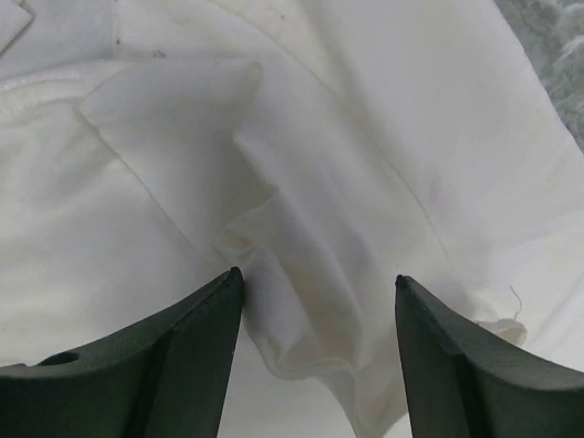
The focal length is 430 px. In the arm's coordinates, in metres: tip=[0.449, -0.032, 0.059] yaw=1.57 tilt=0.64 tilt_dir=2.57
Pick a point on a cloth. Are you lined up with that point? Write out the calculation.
Cloth: at (330, 130)
Spot straight below the gripper: (295, 253)
Error right in the image ~ 0.021 m
Error up in the image ~ 0.046 m
Image right, in the arm's axes = (cos(yaw), sin(yaw)) = (cos(1.57), sin(1.57)) = (0.001, 1.000)
Image up, in the arm's axes = (-sin(yaw), cos(yaw)) = (-1.000, 0.001)
Move = error right * image right + error up * image up = 0.021 * (0.001, 1.000) + 0.046 * (-1.000, 0.001) = (-0.046, 0.021) m
Target = tip + move = (0.449, -0.032) + (-0.046, 0.021) = (0.403, -0.011) m
Length of the move = sqrt((-0.046)**2 + 0.021**2) = 0.051 m
Lined up (within 0.02 m)? 0.051 >= 0.02, so no
